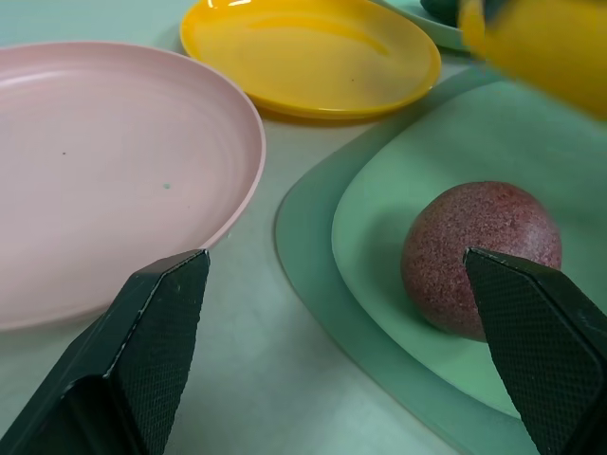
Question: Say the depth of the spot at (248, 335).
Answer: Maybe 149 millimeters.

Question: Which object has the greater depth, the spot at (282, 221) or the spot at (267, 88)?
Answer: The spot at (267, 88) is more distant.

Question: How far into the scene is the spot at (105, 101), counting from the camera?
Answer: It's 226 millimeters away.

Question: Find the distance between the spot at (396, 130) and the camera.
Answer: About 248 millimeters.

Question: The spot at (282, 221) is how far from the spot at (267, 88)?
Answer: roughly 122 millimeters

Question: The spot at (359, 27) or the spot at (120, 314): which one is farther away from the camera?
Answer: I'd go with the spot at (359, 27).

